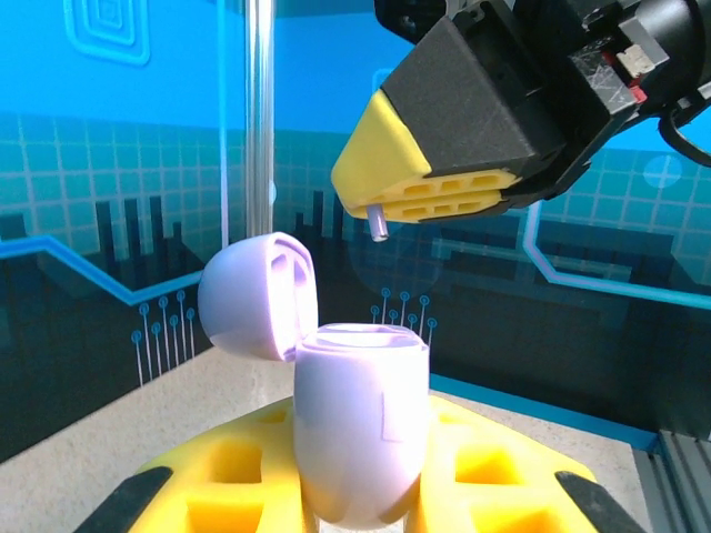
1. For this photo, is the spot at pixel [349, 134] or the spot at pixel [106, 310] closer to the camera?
The spot at pixel [106, 310].
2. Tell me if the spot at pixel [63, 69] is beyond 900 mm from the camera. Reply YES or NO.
NO.
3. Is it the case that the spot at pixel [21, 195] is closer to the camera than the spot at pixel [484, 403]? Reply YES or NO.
YES.
